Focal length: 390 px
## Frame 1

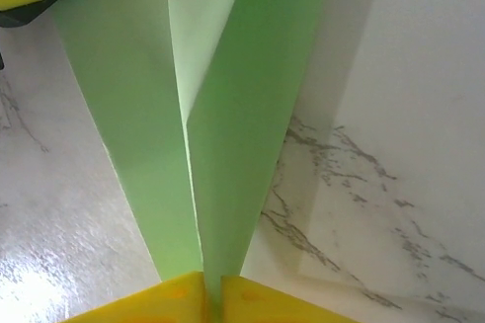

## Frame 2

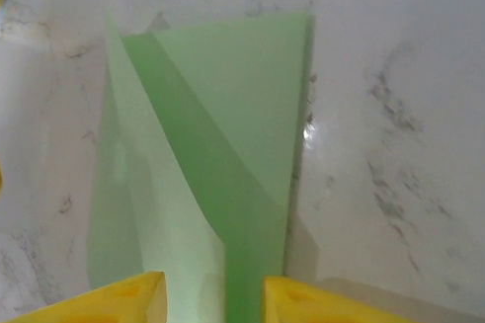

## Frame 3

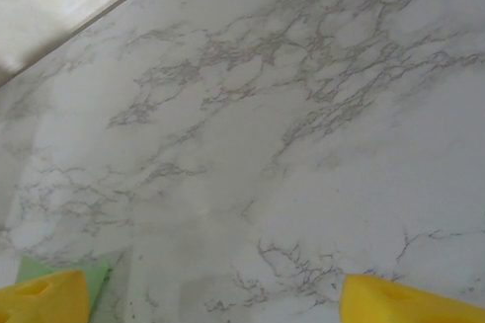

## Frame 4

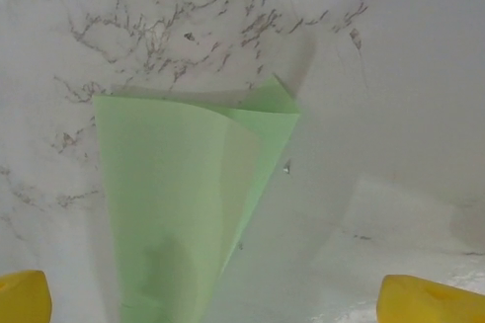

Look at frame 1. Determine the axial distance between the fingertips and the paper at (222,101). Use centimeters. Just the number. 1.5
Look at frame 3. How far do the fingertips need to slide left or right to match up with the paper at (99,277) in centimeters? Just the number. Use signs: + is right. -10.0
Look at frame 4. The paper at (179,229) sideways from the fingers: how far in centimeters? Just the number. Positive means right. -1.4
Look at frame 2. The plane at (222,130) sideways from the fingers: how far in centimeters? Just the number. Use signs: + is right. 0.2
